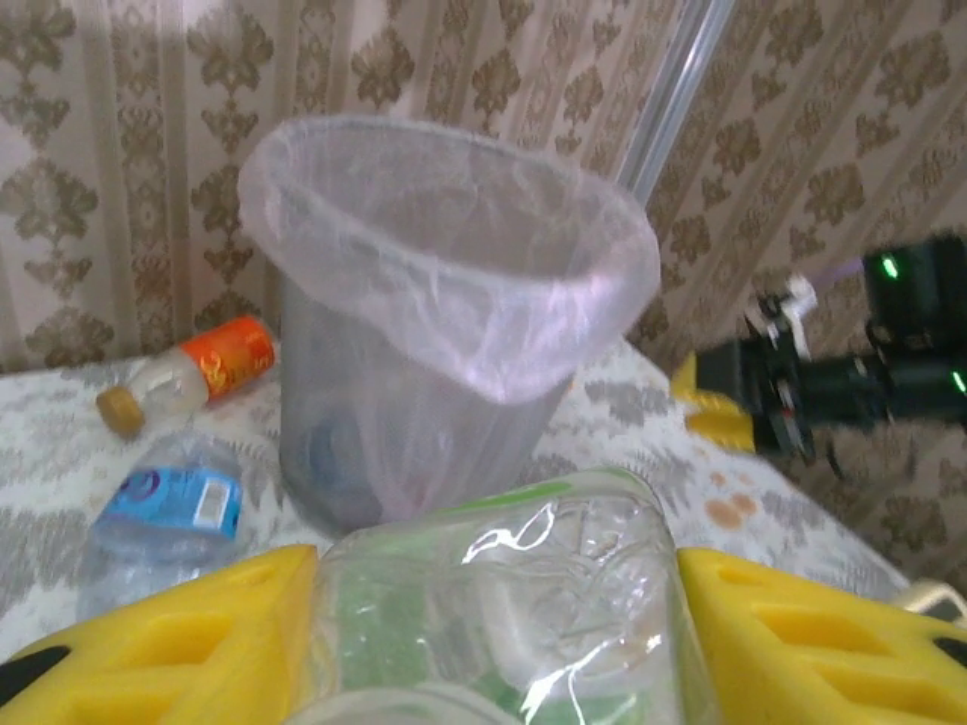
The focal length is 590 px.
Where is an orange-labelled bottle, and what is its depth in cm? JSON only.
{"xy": [209, 366], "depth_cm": 52.6}
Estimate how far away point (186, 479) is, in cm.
42.7
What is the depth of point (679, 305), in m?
0.866
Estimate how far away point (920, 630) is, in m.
0.064
